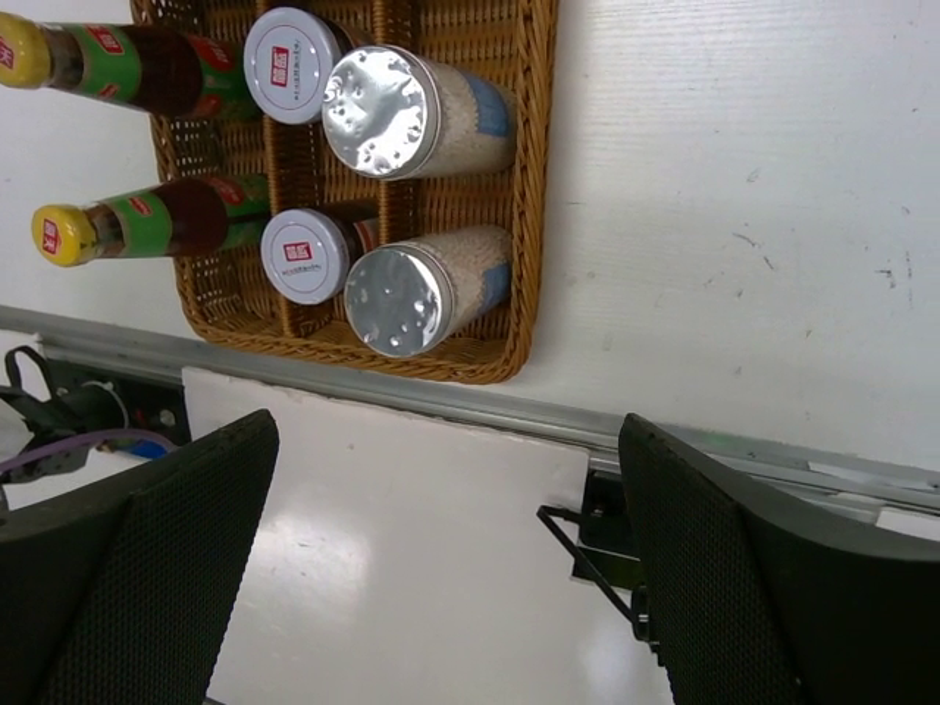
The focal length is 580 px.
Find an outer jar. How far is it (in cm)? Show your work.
Location: (406, 116)
Edges: (420, 58), (420, 176)
Size in the image = 176 - 58 = 118 px
True size: about 5.2 cm
Distance from the camera = focal length * true size / size in the image = 580 * 5.2 / 118 = 25.6 cm
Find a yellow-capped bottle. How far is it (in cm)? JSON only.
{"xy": [165, 72], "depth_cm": 34.0}
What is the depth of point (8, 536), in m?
0.070
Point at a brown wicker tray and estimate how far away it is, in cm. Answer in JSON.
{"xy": [501, 40], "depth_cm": 37.7}
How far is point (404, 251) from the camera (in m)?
0.286
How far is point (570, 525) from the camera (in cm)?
48.0
